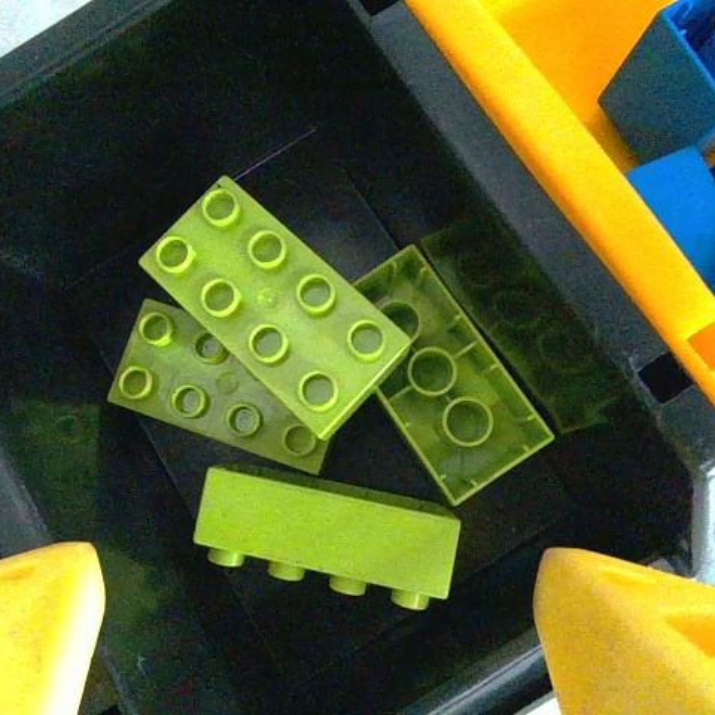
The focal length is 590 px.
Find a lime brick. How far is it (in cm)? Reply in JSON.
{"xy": [312, 338], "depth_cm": 13.8}
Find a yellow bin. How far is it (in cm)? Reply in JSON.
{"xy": [550, 60], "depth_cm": 18.6}
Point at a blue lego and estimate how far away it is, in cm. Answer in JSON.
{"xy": [712, 67], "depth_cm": 14.6}
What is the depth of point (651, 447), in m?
0.105
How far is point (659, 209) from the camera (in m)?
0.145
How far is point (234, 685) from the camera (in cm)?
13.8
